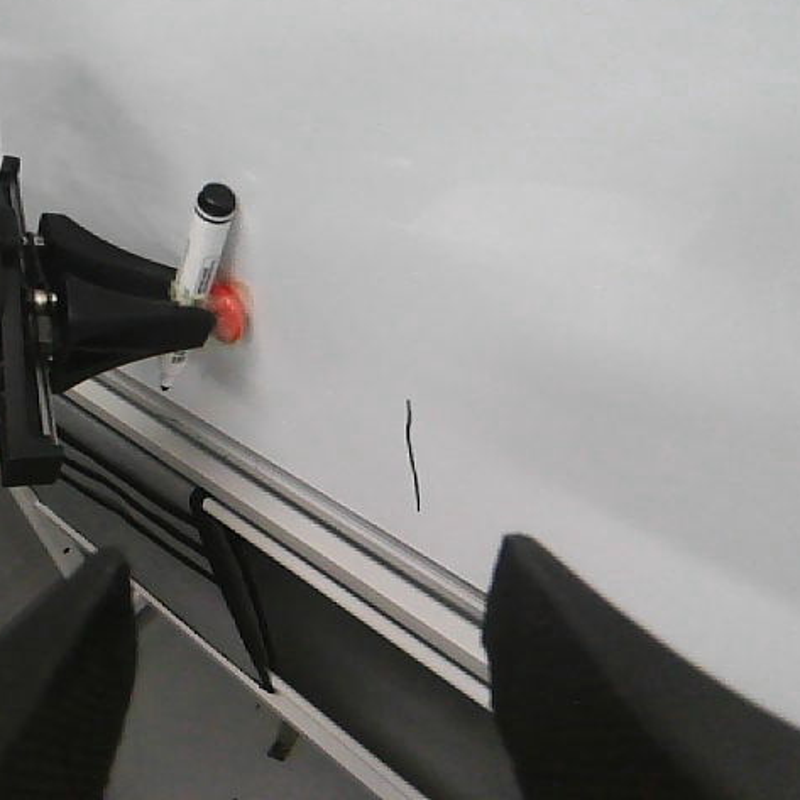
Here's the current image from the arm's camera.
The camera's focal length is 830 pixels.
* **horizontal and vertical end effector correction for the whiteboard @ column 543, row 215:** right by 2.5 in, up by 1.3 in
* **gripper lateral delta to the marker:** left by 1.5 in
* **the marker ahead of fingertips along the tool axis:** 8.9 in
